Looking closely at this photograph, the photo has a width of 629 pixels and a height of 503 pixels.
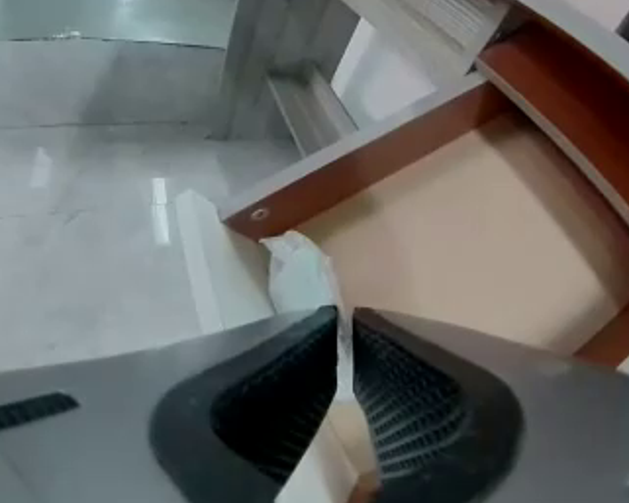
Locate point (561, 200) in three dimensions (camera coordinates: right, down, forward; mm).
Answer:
(177, -27, 171)

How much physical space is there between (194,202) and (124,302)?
21.98 inches

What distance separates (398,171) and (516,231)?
100mm

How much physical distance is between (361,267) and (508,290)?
0.356 feet

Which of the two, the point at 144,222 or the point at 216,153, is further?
the point at 216,153

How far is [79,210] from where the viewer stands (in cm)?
64.4

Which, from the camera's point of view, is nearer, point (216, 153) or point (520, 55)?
point (520, 55)

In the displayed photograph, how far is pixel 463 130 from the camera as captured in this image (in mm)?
197

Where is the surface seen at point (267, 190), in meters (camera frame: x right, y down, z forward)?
(-0.031, -0.038, 0.188)

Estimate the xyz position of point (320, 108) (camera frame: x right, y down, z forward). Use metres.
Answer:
(0.011, -0.364, 0.696)

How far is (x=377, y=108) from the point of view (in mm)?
774

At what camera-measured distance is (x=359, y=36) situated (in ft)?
2.412

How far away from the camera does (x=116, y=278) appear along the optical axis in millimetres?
611

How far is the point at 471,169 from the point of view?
0.656 feet

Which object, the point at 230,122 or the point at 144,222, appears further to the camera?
the point at 230,122

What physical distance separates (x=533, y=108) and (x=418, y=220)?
113 millimetres

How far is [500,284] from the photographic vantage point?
0.191 m

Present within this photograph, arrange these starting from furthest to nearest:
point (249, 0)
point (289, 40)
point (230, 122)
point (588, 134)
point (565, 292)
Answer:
1. point (230, 122)
2. point (289, 40)
3. point (249, 0)
4. point (565, 292)
5. point (588, 134)

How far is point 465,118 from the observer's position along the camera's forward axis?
0.186m

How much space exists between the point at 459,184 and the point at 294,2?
2.193 ft

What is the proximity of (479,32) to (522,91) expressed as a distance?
0.054m

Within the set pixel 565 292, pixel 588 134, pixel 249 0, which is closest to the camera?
pixel 588 134

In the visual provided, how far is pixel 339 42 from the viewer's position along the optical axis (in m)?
0.693
